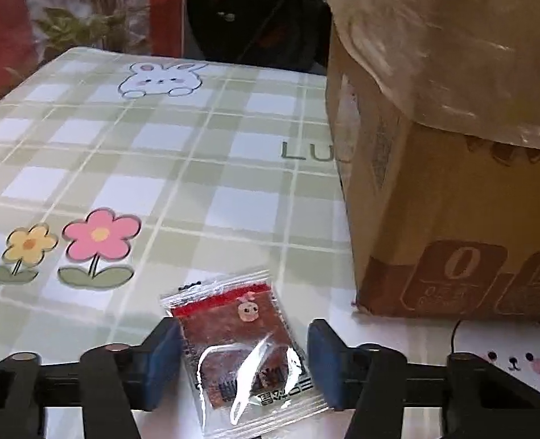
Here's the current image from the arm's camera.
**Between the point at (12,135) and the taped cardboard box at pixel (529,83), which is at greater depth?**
point at (12,135)

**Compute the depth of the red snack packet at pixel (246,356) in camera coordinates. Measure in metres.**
0.157

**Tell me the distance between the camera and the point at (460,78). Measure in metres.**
0.100

